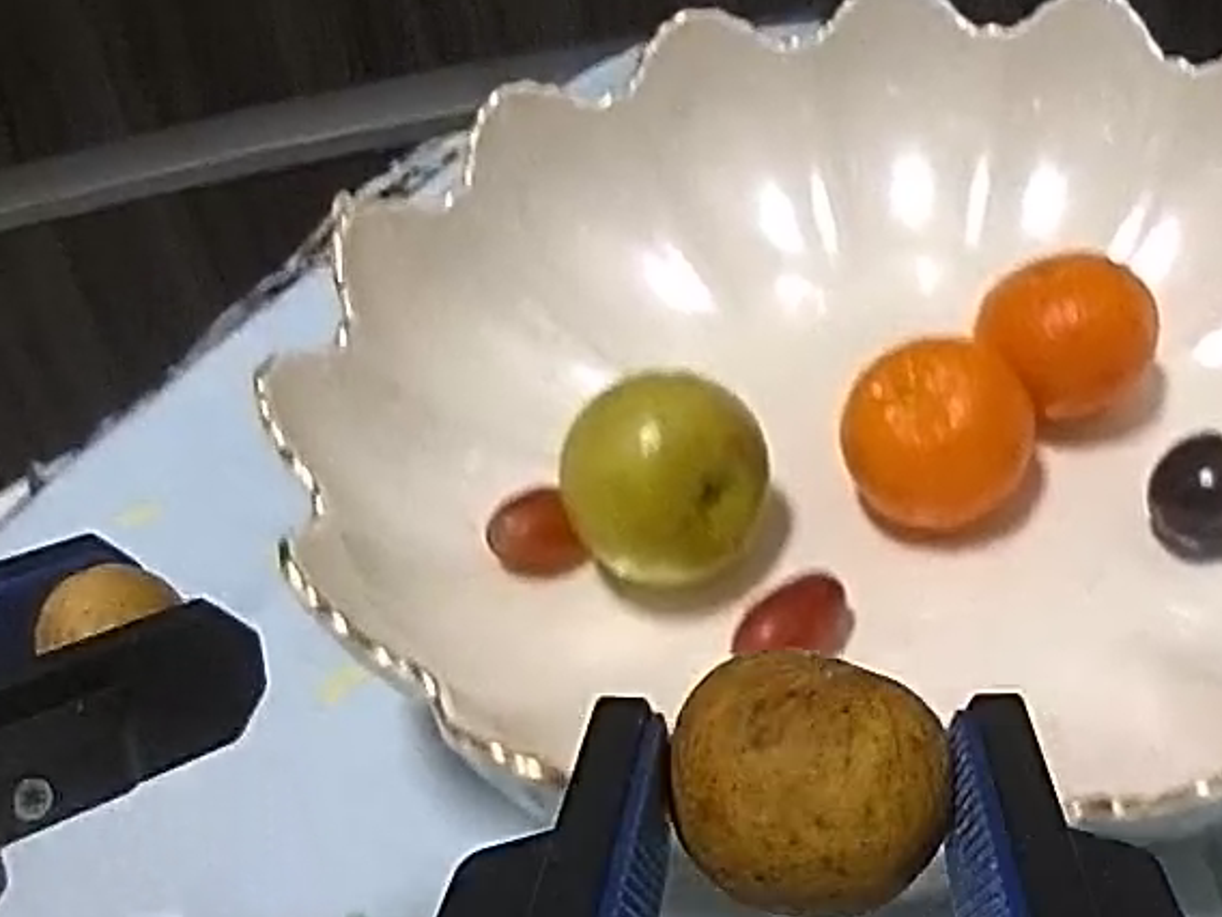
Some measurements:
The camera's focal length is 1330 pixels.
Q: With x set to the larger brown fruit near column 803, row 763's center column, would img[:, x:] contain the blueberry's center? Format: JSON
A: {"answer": "yes"}
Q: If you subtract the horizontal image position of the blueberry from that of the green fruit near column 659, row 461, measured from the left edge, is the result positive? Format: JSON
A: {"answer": "no"}
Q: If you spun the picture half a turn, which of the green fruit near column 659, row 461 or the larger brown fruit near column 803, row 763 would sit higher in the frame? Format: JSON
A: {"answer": "the larger brown fruit"}
